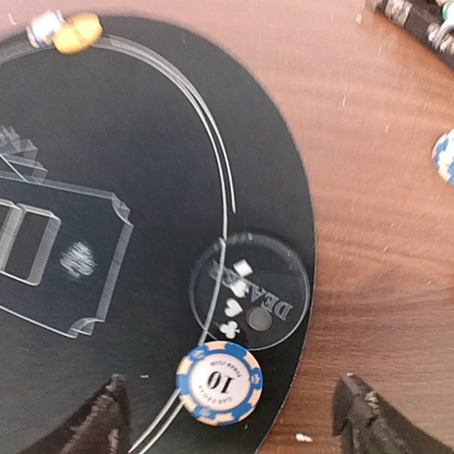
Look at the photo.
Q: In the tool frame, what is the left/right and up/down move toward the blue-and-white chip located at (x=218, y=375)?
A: It's 0.006m left and 0.034m down in the gripper's frame.
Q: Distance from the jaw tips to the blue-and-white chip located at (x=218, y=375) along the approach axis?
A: About 0.037m, forward only.
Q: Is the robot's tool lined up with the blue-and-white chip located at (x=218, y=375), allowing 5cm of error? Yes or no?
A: Yes
